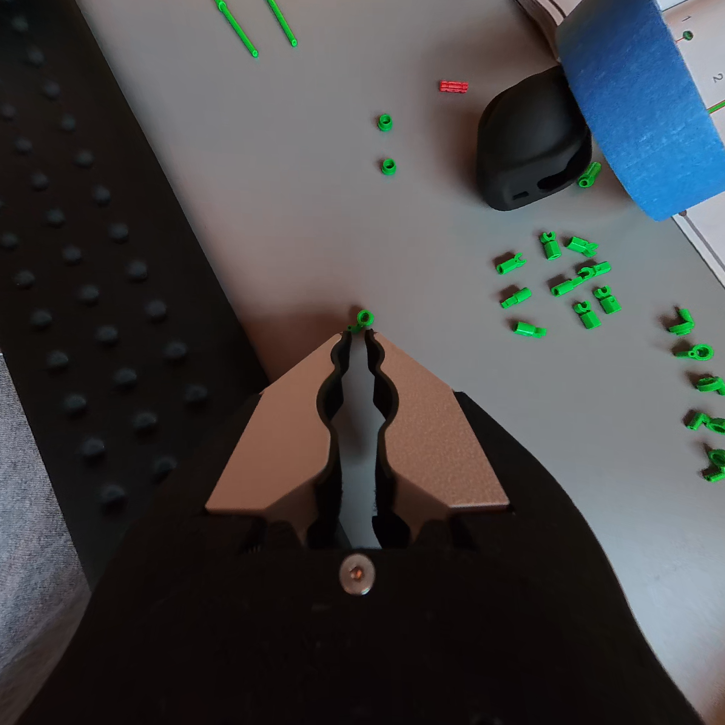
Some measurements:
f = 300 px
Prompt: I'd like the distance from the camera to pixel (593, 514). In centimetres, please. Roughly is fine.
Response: About 14 cm.

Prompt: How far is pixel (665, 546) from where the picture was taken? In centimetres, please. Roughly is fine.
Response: About 14 cm.

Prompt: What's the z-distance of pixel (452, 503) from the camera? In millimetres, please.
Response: About 65 mm.

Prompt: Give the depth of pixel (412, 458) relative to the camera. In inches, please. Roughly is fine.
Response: About 3 in.

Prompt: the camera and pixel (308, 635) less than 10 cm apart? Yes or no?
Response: Yes.

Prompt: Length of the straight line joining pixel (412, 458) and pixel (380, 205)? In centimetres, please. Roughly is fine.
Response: About 14 cm.

